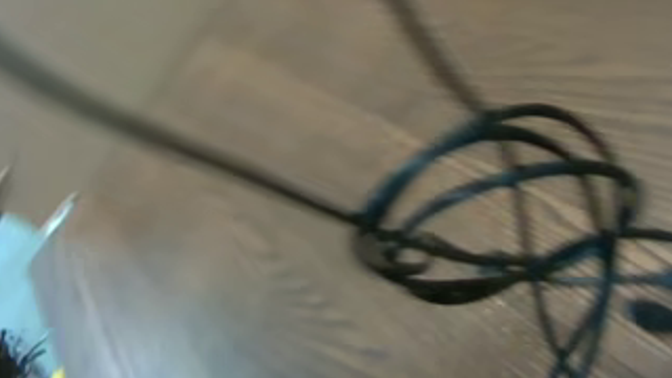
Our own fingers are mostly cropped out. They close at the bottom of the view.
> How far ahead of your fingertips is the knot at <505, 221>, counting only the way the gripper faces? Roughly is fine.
About 0.36 metres along the axis.
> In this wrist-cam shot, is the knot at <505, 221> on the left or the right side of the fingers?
Looks like right.
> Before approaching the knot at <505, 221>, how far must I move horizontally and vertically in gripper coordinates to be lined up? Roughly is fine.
You'd move 0.10 metres to the right and 0.21 metres down.
